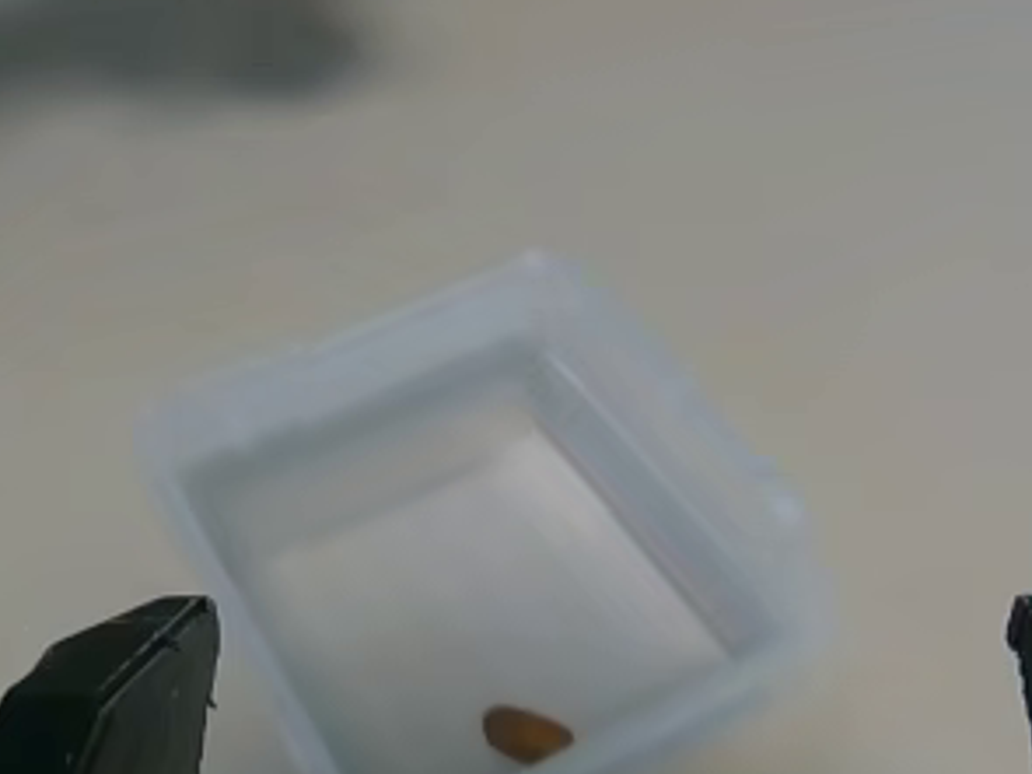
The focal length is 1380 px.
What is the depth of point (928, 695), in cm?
27.6
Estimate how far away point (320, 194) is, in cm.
40.7
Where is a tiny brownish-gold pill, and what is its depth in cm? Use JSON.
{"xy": [519, 733], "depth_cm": 27.4}
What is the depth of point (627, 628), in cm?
29.3
